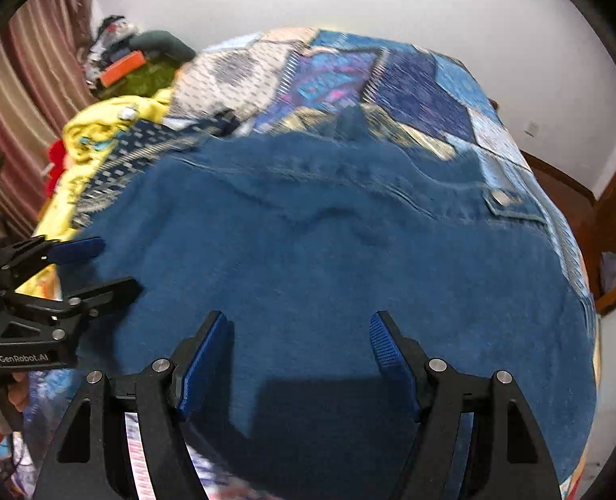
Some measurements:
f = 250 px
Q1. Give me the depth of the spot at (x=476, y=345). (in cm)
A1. From where the picture was taken, the spot at (x=476, y=345) is about 11.4cm away.

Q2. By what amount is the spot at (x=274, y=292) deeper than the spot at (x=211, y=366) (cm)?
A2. Along the optical axis, the spot at (x=274, y=292) is offset behind the spot at (x=211, y=366) by 5.5cm.

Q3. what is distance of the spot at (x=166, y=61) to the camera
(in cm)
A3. The photo places the spot at (x=166, y=61) at a depth of 104.4cm.

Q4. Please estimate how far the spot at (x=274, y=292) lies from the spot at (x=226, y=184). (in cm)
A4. The estimated distance from the spot at (x=226, y=184) to the spot at (x=274, y=292) is 10.1cm.

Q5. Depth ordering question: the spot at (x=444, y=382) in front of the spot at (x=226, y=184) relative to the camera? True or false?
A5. True

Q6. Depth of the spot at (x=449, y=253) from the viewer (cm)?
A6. The camera sees the spot at (x=449, y=253) at a depth of 16.1cm.

